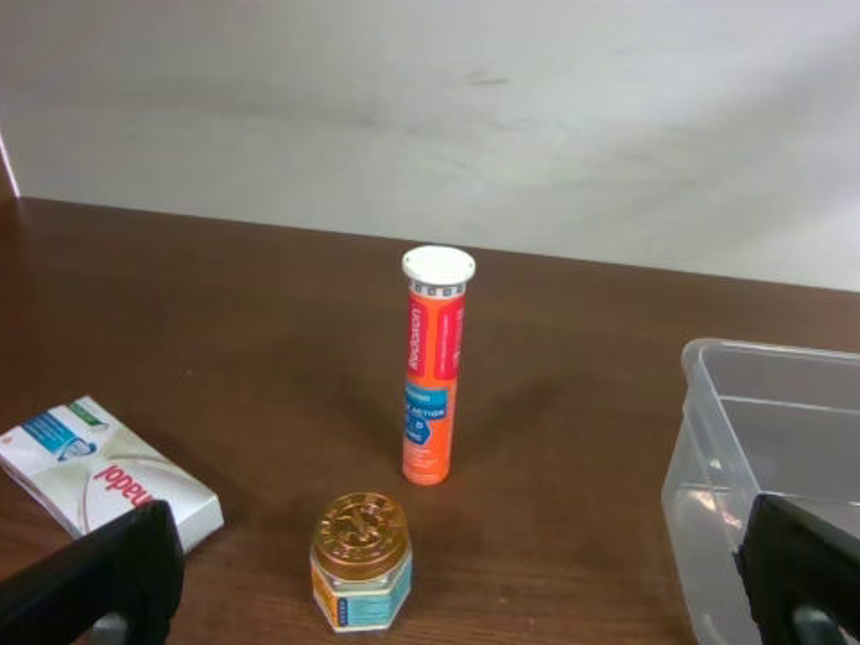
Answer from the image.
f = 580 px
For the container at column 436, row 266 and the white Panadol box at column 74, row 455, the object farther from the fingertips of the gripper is the white Panadol box.
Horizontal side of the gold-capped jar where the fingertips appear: right
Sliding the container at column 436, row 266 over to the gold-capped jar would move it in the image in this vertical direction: down.
